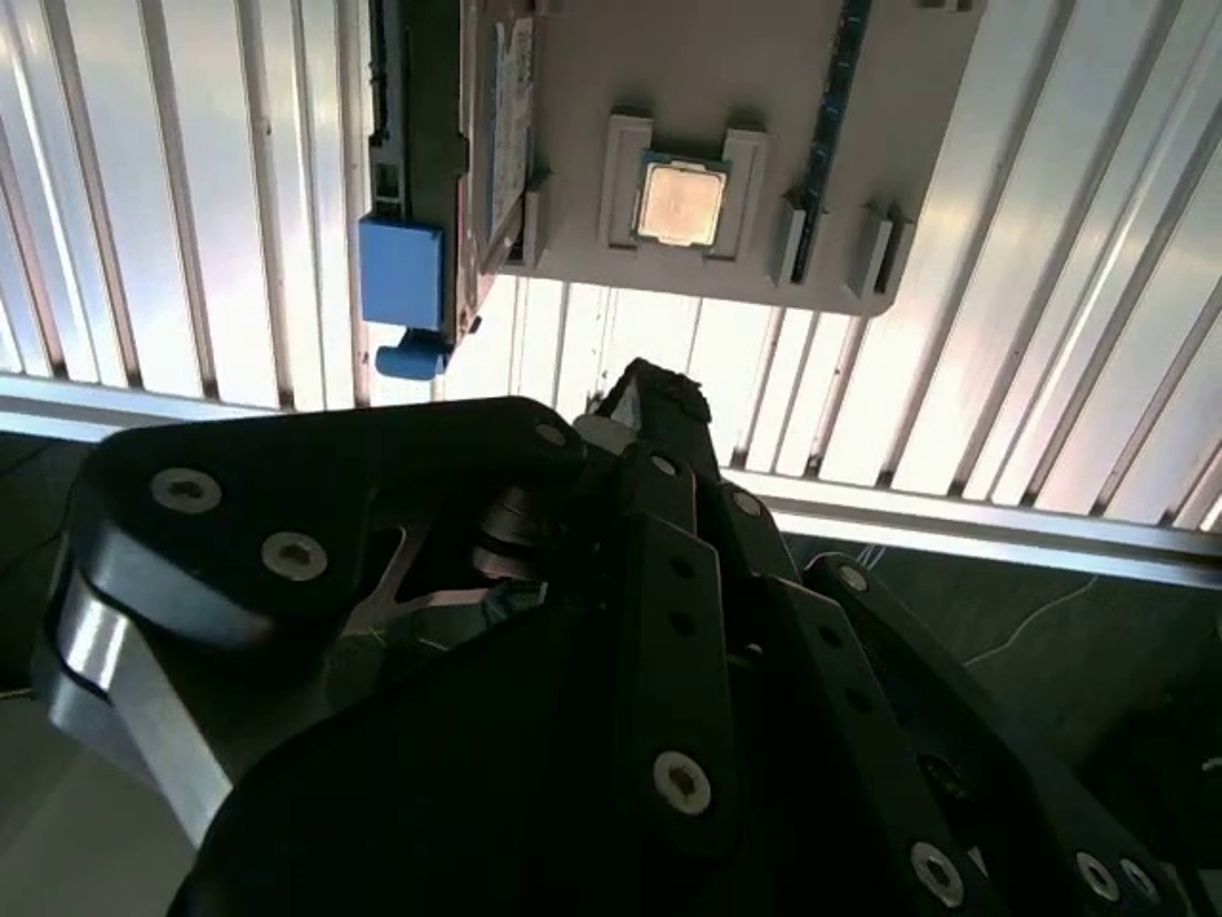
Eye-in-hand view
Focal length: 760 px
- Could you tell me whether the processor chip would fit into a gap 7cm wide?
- yes
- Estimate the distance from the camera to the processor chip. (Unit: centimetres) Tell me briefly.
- About 31.3cm from the camera.
